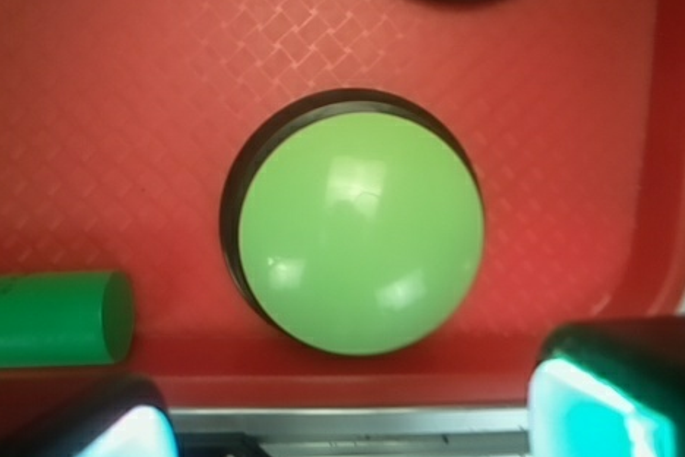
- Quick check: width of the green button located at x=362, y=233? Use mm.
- 72 millimetres
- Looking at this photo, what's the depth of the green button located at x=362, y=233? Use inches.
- 5.5 inches
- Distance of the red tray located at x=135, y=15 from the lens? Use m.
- 0.156 metres
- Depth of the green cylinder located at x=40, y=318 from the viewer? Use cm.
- 14.0 centimetres
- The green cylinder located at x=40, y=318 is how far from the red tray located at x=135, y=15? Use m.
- 0.101 metres
